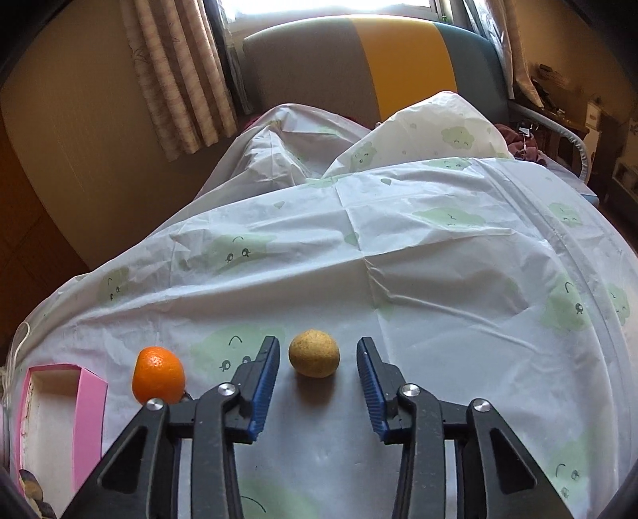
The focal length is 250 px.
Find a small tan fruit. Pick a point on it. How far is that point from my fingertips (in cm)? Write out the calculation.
Where the fingertips would meet: at (318, 346), depth ≈ 12.9 cm
Small tan fruit: at (314, 352), depth ≈ 11.4 cm
Forward = object depth − fingertip depth = 11.4 − 12.9 = -1.5 cm
Right of the fingertips ≈ -0.2 cm
Down from the fingertips ≈ -0.1 cm
Straight-line distance = √(forward² + right² + down²) = √((-1.5)² + (-0.2)² + (-0.1)²) = 1.5 cm
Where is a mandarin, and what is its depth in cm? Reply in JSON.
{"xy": [158, 374], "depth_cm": 11.0}
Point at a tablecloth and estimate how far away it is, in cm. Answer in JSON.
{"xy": [439, 288], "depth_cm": 13.9}
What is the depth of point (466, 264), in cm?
13.9
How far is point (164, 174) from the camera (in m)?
0.868
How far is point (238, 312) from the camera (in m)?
0.161
